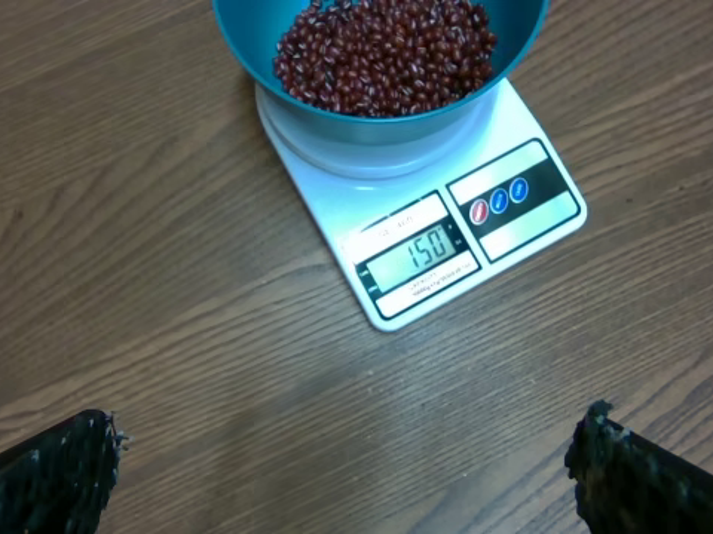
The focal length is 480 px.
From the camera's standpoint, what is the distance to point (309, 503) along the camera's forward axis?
27.9 cm

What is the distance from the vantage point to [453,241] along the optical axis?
0.29 metres

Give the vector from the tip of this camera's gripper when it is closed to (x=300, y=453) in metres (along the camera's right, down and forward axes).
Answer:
(-0.031, 0.077, 0.190)

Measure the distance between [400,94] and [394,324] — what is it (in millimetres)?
131

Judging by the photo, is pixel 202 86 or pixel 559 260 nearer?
pixel 559 260

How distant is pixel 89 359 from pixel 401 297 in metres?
0.20

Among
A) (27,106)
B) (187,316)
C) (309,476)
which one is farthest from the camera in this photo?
(27,106)

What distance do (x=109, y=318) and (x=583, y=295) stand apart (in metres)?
0.30

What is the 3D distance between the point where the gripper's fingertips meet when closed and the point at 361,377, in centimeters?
20.2

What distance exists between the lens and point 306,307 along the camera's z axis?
11.97 inches

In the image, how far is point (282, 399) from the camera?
292 millimetres

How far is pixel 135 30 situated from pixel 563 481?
0.42m

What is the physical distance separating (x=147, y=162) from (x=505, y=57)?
0.777ft

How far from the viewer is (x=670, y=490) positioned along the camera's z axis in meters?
0.07

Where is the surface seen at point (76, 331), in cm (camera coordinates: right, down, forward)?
(-17.8, 4.1, 30.3)

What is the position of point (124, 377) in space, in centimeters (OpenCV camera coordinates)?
(-14.5, 6.9, 29.7)

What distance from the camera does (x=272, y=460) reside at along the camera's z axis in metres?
0.28

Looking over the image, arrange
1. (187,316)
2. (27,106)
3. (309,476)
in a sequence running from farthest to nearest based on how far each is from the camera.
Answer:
(27,106), (187,316), (309,476)

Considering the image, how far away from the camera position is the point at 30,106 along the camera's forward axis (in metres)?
0.34

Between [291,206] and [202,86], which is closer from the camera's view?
[291,206]

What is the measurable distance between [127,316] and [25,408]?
0.08 metres

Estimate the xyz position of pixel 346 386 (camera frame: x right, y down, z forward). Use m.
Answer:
(-0.006, 0.073, 0.293)

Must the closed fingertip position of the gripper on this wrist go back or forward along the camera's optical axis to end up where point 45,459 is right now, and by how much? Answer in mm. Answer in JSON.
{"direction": "back", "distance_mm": 20}

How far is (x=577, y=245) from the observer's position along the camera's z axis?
12.17 inches

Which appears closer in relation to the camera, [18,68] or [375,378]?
[375,378]

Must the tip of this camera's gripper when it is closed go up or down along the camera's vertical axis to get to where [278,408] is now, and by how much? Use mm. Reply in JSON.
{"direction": "down", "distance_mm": 52}

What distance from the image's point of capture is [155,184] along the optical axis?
32.4 cm
